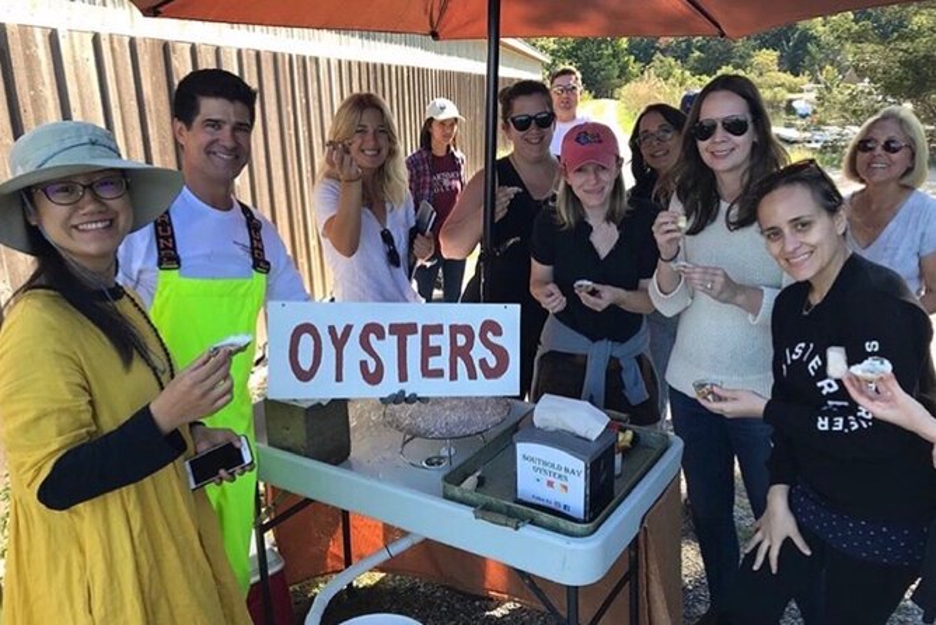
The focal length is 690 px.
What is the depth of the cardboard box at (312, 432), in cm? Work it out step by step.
Edge pixels: (265, 432), (350, 432)
Physical span ≈ 23.9 cm
Span in the image = 350 - 265 = 85 px
Depth = focal length · physical span / span in the image = 690 · 23.9 / 85 = 194.0 cm
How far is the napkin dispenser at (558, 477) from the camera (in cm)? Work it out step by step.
Edge pixels: (515, 470), (615, 470)
Physical span ≈ 23.0 cm
Span in the image = 615 - 515 = 100 px
Depth = focal length · physical span / span in the image = 690 · 23.0 / 100 = 158.7 cm
